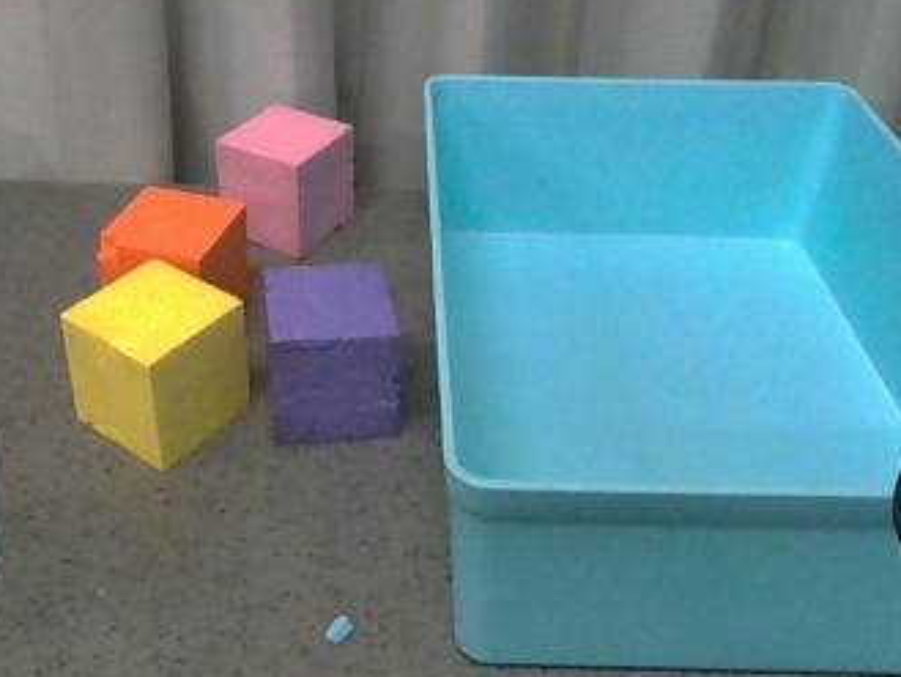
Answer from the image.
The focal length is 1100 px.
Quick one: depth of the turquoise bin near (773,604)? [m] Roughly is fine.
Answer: 0.37 m
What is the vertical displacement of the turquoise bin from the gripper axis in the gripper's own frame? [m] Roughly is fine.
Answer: 0.23 m down
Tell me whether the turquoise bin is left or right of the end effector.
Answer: Right
